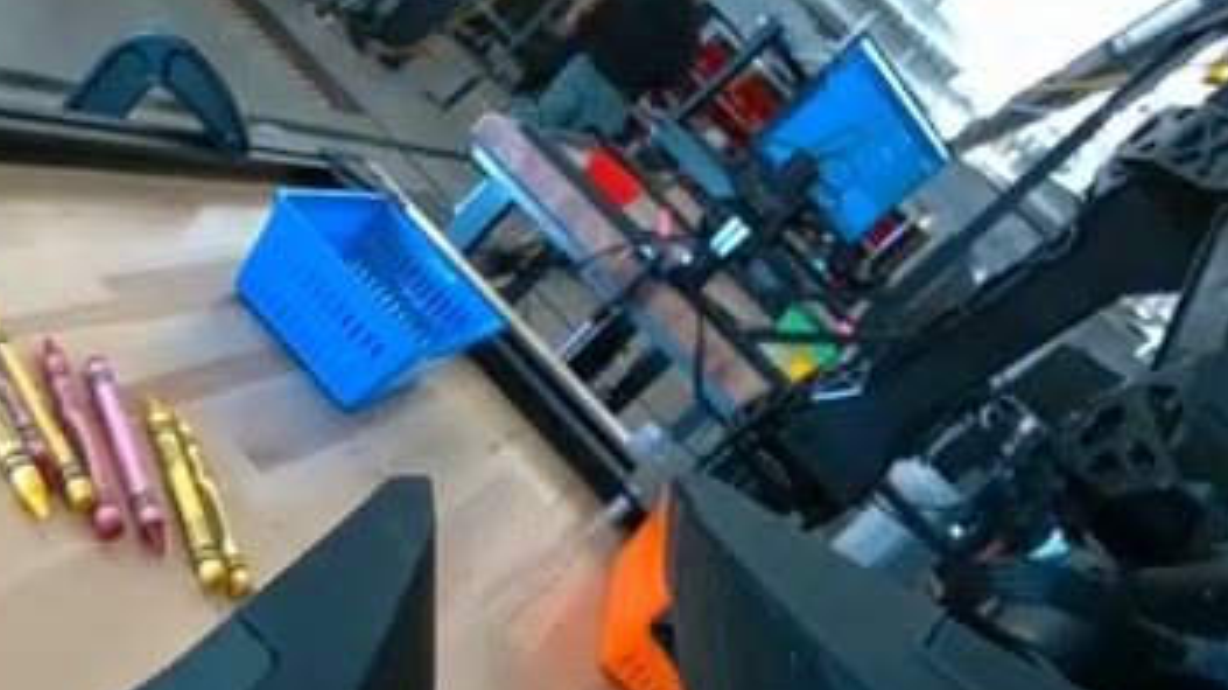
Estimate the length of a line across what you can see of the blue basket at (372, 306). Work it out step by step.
Physical size ≈ 10.7 cm
Edges: (276, 200), (424, 364)
Size in pixels = √((424 - 276)² + (364 - 200)²) = 221 px
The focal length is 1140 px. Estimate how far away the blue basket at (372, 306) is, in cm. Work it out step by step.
Depth = focal length × physical size / size in pixels = 1140 × 10.7 / 221 = 55.2 cm
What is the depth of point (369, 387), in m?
0.560
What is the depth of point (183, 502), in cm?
40.7
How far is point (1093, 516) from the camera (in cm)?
37.1
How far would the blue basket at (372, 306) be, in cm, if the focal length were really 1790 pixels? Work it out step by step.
Depth = focal length × physical size / size in pixels = 1790 × 10.7 / 221 = 86.7 cm
